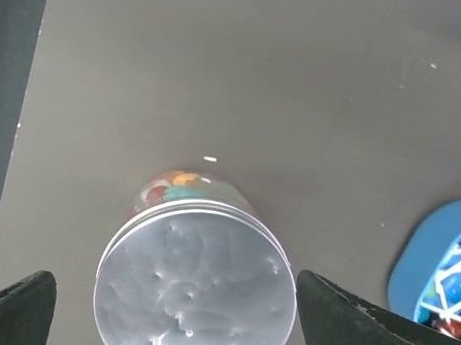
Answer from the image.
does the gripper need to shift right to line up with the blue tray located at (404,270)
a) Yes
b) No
a
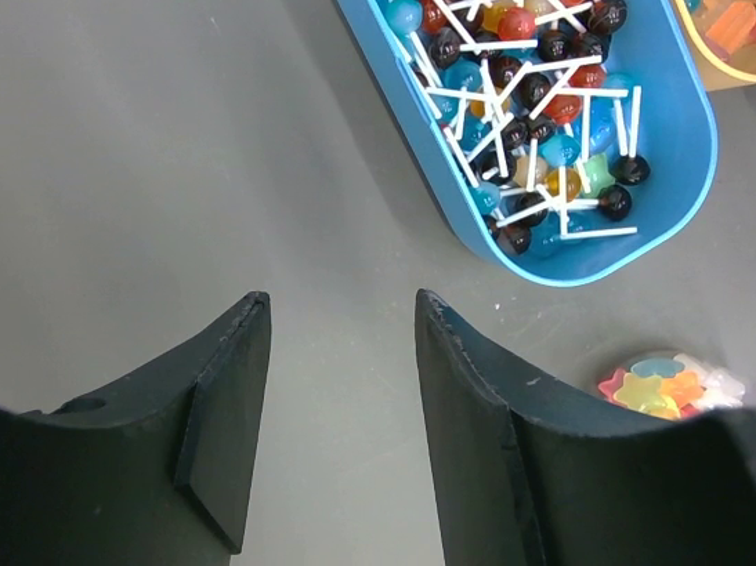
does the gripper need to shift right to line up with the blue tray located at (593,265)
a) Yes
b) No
a
